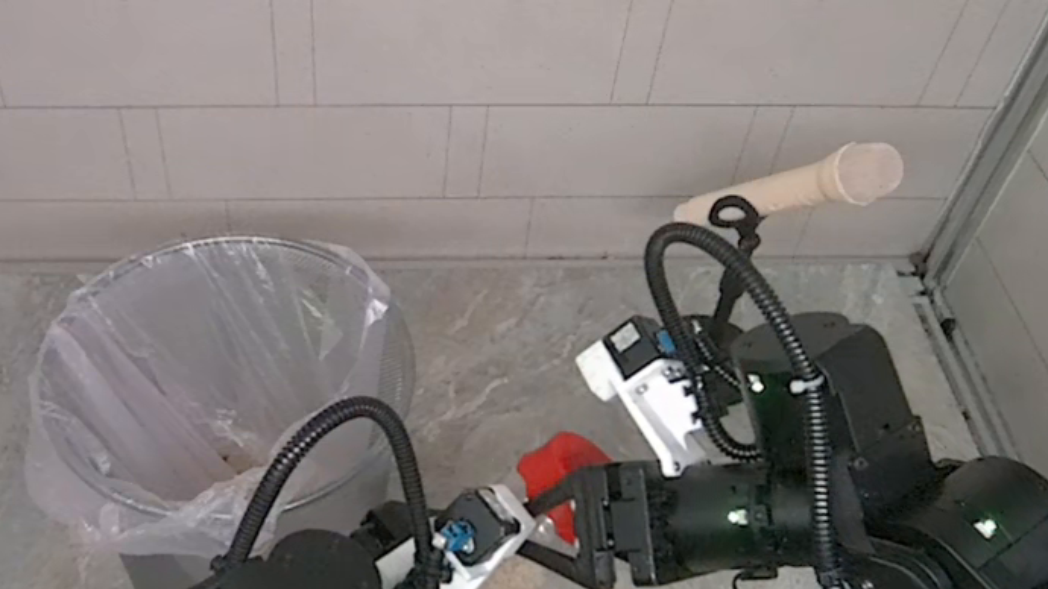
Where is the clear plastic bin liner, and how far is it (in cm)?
(164, 380), 88.9 cm
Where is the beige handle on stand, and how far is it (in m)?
(855, 173), 0.870 m
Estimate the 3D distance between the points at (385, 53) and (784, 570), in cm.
66.9
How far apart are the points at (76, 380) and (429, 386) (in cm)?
42.7
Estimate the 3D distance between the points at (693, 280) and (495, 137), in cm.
27.6
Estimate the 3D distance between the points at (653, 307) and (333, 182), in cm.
62.9
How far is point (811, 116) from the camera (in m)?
1.132
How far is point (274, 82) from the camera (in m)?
1.090
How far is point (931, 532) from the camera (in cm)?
47.6
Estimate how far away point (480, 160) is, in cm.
116.7
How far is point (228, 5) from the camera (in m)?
1.025
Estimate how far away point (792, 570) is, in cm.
56.7
